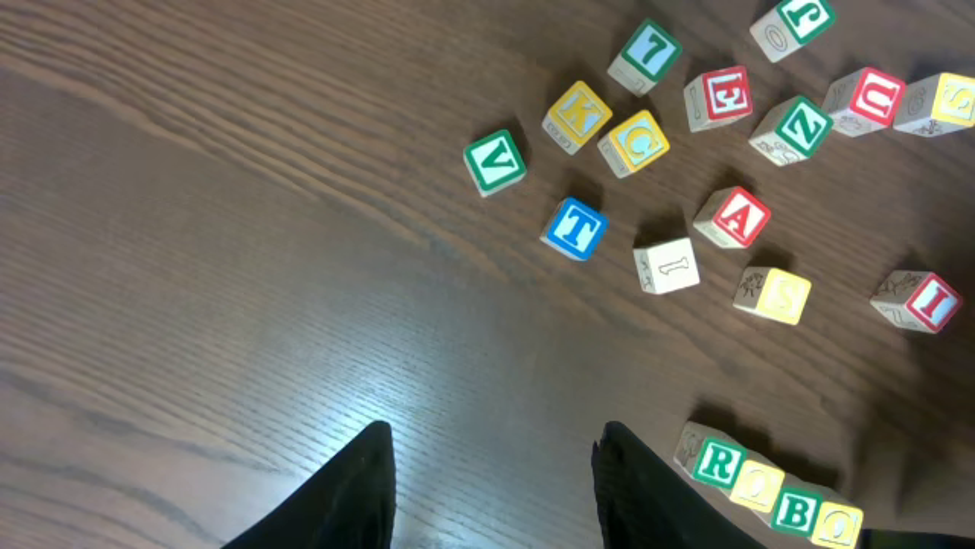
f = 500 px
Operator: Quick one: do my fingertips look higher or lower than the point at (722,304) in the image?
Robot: In the image, the fingertips appear lower than the point at (722,304).
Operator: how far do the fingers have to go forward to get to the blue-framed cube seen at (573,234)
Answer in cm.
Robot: The blue-framed cube seen at (573,234): 21.7cm.
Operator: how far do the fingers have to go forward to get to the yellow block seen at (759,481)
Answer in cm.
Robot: The yellow block seen at (759,481): 15.9cm.
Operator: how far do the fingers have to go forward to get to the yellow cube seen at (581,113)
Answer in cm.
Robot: The yellow cube seen at (581,113): 24.6cm.
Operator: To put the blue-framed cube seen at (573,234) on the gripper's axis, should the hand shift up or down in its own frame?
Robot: Go down.
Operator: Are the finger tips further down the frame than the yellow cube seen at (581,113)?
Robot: Yes.
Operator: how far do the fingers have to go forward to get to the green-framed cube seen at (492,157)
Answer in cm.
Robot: The green-framed cube seen at (492,157): 23.4cm.
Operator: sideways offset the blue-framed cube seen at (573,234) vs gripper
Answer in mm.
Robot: 51mm to the right, approximately.
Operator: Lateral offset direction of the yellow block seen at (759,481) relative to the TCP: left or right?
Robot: My answer: right.
